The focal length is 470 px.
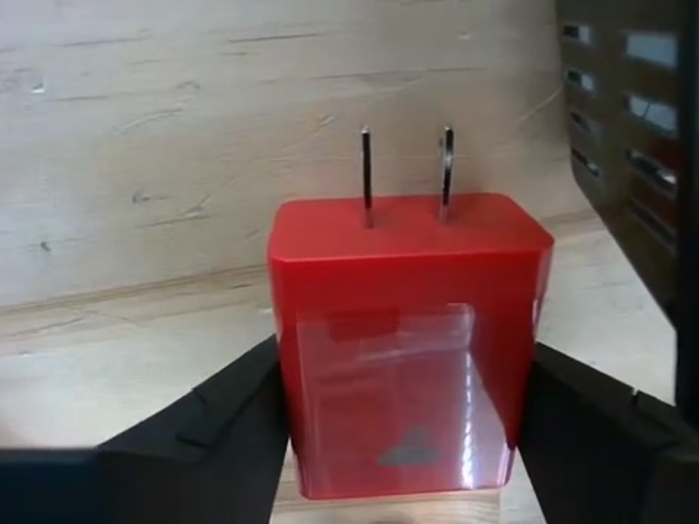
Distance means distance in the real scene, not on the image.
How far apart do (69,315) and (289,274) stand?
0.194 feet

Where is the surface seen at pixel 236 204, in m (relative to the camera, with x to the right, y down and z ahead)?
(-0.022, -0.011, 0.093)

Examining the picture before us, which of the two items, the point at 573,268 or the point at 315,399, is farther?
the point at 573,268

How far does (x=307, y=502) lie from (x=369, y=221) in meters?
0.092

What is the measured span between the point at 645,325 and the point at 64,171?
132 mm

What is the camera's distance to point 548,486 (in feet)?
0.269

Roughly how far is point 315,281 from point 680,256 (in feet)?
0.156

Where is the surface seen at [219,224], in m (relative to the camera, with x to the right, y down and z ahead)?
(-0.026, -0.007, 0.095)

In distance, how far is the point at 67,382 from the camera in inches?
4.31

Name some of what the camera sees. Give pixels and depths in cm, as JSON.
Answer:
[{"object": "red plug adapter", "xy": [405, 342], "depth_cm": 7.9}]

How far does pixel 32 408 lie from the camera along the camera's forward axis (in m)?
0.112

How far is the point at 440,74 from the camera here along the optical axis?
0.084 metres

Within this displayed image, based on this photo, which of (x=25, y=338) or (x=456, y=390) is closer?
(x=456, y=390)

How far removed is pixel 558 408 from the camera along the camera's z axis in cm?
7.8

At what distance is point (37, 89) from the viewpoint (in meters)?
0.082

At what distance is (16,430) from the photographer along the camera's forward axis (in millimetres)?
115

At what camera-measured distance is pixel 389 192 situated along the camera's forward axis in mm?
94
